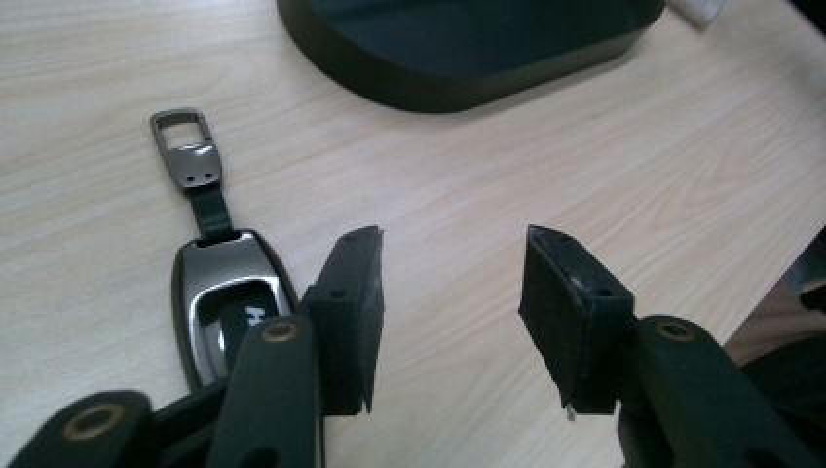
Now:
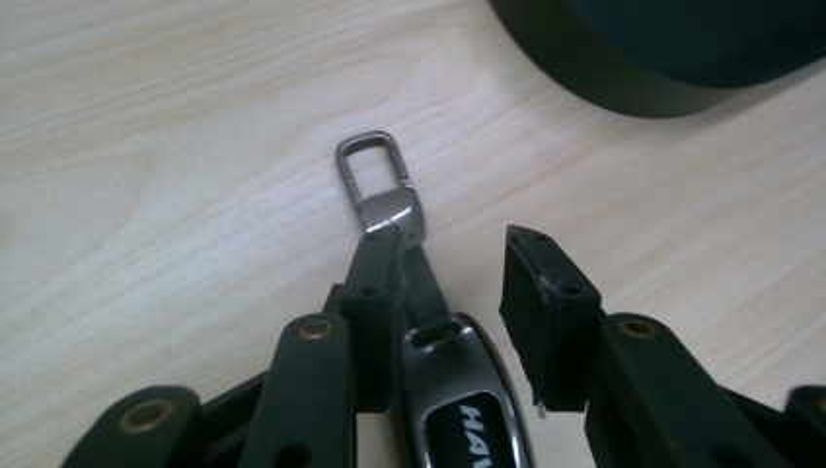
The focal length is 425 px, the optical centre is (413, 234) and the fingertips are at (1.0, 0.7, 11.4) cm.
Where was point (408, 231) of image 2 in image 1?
[205, 171]
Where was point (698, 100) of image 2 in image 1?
[458, 100]
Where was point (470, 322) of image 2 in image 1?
[251, 232]
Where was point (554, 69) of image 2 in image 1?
[339, 75]
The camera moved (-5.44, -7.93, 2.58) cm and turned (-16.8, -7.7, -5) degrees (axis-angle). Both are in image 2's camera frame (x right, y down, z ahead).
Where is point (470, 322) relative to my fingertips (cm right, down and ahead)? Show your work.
In image 1: (251, 232)
Lens distortion: small
Corrected for the turn = (251, 232) rotated by (16.8, 7.7, 5) degrees = (314, 94)
Parallax in y = 94 - 322 = -228 px
Pixels from centre = 94 - 234 = -140 px
Depth = (focal length * move down - pixels from centre * move ahead) / parallax = (425 * (-7.93) - (-140) * 2.58) / (-228) = (-3370.25 - (-361.2)) / (-228) = -3009.05 / (-228) = 13.2 cm
Right of the camera = (x - centre x) * depth / focal length = (470 - 413) * 13.2 / 425 = 1.8 cm
Down from the camera = (y - centre y) * depth / focal length = (322 - 234) * 13.2 / 425 = 2.7 cm
From the fingertips = (right, down, depth) - fingertips = (1.8, 2.7, 13.2) - (1.0, 0.7, 11.4) = (0.8, 2.0, 1.8) cm
Between the fingers? no
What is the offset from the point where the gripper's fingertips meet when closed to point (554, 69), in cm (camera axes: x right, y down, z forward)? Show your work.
In image 1: (339, 75)
Lens distortion: small
Corrected for the turn = (339, 75) rotated by (16.8, 7.7, 5) degrees = (412, -91)
Parallax in y = -91 - 69 = -160 px
Pixels from centre = -91 - 234 = -325 px
Depth = (focal length * move down - pixels from centre * move ahead) / parallax = (425 * (-7.93) - (-325) * 2.58) / (-160) = (-3370.25 - (-838.5)) / (-160) = -2531.75 / (-160) = 15.8 cm
Right of the camera = (x - centre x) * depth / focal length = (554 - 413) * 15.8 / 425 = 5.2 cm
Down from the camera = (y - centre y) * depth / focal length = (69 - 234) * 15.8 / 425 = -6.1 cm
From the fingertips = (right, down, depth) - fingertips = (5.2, -6.1, 15.8) - (1.0, 0.7, 11.4) = (4.2, -6.8, 4.4) cm
Between the fingers? no
